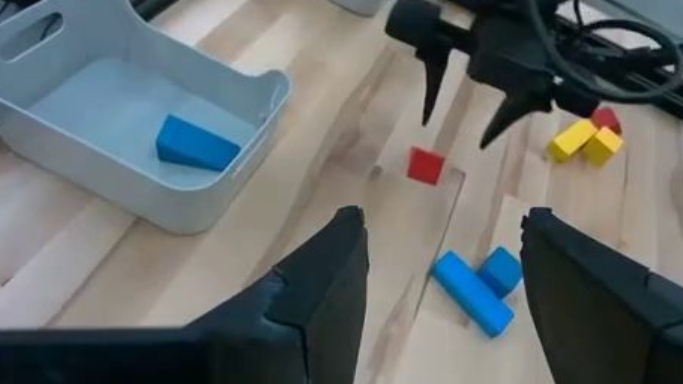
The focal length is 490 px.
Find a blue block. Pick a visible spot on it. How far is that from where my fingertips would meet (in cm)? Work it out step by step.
Where the fingertips would meet: pixel (447, 229), depth ≈ 11.0 cm
Blue block: pixel (195, 143), depth ≈ 39.9 cm
Ahead = object depth − fingertip depth = 39.9 − 11.0 = 28.9 cm
Right of the fingertips ≈ -18.0 cm
Down from the fingertips ≈ -2.0 cm
Distance = √(ahead² + right² + down²) = √(28.9² + (-18.0)² + (-2.0)²) = 34.1 cm
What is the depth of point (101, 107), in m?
0.41
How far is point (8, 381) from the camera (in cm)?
3.7
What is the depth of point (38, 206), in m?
0.35
